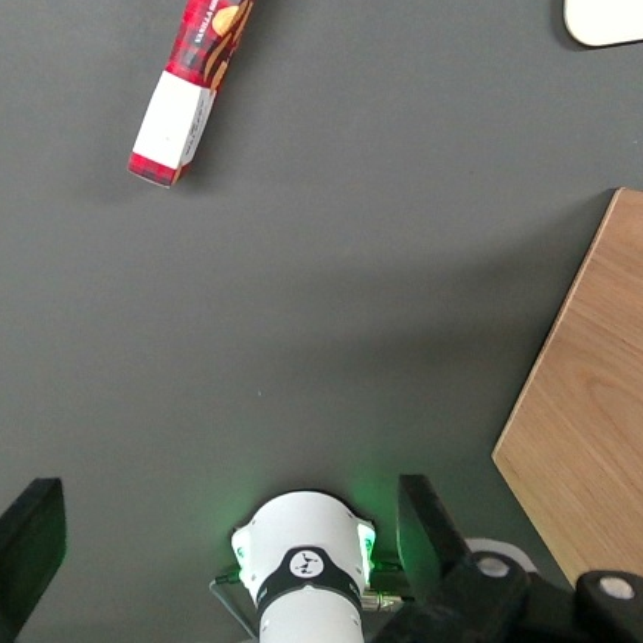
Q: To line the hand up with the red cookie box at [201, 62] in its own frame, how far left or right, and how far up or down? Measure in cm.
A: 4.2 centimetres left, 19.1 centimetres up
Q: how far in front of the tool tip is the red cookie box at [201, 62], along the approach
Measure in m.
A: 0.343 metres
